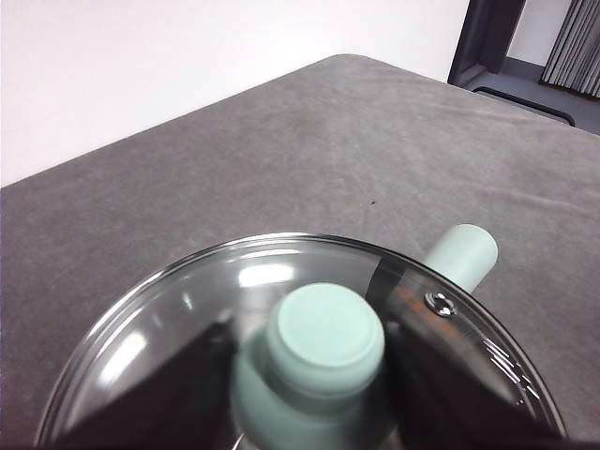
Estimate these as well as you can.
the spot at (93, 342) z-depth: 14.8 cm
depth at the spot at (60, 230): 39.0 cm
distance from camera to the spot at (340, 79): 71.2 cm
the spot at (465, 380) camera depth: 8.3 cm
